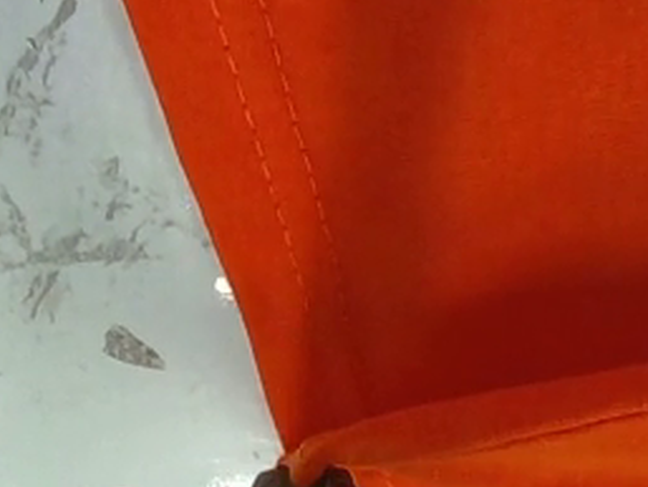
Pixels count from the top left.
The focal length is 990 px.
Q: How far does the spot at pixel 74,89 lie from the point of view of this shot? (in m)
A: 0.146
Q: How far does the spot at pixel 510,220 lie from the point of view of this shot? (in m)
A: 0.145
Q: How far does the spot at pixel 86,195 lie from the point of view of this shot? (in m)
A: 0.153
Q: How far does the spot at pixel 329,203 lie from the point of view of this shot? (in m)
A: 0.147
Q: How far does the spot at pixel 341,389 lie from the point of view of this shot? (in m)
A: 0.159
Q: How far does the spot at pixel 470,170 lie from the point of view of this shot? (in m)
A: 0.142
